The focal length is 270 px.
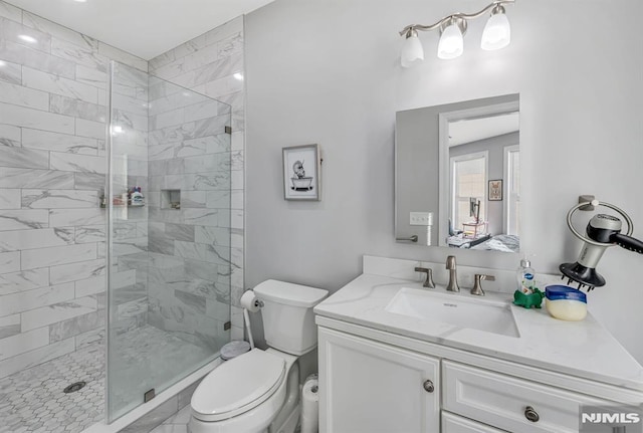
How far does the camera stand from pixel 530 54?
45.6 inches

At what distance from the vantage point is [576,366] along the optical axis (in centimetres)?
70

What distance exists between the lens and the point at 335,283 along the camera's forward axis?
64.4 inches

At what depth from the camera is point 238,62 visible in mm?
2006

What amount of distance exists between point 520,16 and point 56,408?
10.3 feet

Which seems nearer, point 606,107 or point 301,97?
point 606,107

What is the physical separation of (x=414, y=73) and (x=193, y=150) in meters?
1.49

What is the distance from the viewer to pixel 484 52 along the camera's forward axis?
124cm

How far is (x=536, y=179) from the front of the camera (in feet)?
3.82

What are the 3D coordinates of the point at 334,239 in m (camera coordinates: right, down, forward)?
(0.07, 0.14, 1.64)

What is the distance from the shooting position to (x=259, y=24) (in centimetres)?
191

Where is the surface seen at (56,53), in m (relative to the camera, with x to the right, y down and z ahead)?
(-1.97, -1.21, 2.05)

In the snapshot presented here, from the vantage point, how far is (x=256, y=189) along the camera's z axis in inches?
76.5

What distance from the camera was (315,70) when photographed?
1.67 metres

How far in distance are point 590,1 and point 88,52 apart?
3.19 metres

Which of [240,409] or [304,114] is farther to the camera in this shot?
[304,114]

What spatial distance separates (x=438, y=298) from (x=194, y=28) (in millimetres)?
2505

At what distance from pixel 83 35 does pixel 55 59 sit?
0.31 meters

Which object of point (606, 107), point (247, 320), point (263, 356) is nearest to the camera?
point (606, 107)

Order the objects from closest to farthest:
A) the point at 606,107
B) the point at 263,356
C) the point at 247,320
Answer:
1. the point at 606,107
2. the point at 263,356
3. the point at 247,320

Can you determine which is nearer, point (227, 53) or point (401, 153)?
point (401, 153)

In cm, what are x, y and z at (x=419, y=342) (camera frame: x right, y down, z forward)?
(32, 41, 90)

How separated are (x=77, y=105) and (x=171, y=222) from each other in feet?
4.32
